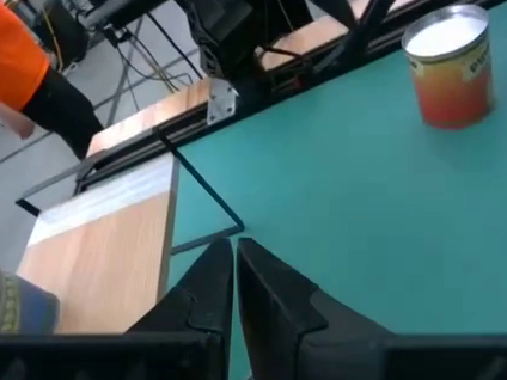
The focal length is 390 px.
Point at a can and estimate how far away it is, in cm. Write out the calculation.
Position in the image: (446, 38)
Endpoints: (443, 8), (451, 127)
Apparent size = sqrt((451 - 443)^2 + (127 - 8)^2) = 119 px
Real size ≈ 11.4 cm
Distance from the camera = focal length * real size / apparent size = 390 * 11.4 / 119 = 37.4 cm
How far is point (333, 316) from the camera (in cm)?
6.3
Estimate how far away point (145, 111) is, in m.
0.787
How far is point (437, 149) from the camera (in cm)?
39.0
